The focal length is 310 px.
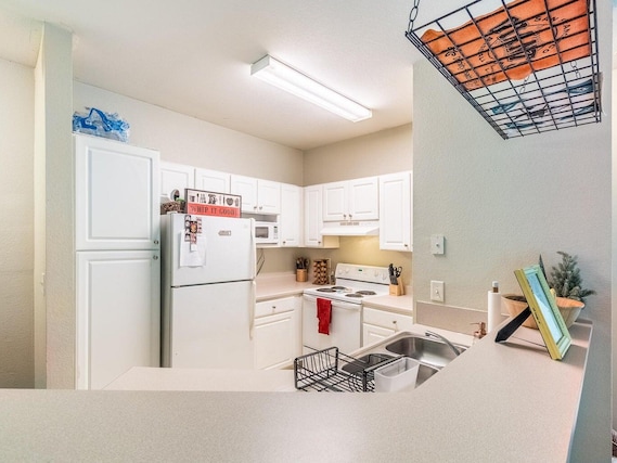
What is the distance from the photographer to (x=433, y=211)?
1868 millimetres

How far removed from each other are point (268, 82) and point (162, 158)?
4.36 ft

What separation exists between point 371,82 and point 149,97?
6.28 feet

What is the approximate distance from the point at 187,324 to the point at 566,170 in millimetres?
2555

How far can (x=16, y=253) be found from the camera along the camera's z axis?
2144 mm

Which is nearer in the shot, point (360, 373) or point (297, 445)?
point (297, 445)

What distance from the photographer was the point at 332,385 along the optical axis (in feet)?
3.22

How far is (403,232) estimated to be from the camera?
2.93 meters

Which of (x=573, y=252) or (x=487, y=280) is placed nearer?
(x=573, y=252)

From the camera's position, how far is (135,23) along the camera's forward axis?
175 cm

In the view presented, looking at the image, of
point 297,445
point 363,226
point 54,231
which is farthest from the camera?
point 363,226

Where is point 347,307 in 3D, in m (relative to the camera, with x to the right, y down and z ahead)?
(0.37, 0.72, 2.90)

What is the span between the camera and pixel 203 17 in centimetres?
170

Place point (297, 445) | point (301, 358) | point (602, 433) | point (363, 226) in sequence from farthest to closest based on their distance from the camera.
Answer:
point (363, 226), point (602, 433), point (301, 358), point (297, 445)

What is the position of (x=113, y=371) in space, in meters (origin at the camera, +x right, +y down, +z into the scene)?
(-1.32, 0.95, 2.09)

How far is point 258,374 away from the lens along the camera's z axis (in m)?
1.21

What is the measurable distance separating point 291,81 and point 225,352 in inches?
87.8

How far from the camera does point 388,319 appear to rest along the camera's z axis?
260 centimetres

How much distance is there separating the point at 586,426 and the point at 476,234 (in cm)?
97

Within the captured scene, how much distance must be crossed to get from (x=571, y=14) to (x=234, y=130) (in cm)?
321

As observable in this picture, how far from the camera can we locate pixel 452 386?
70cm

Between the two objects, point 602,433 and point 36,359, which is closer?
point 602,433

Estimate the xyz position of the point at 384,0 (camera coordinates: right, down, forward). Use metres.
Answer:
(0.38, -1.16, 1.54)
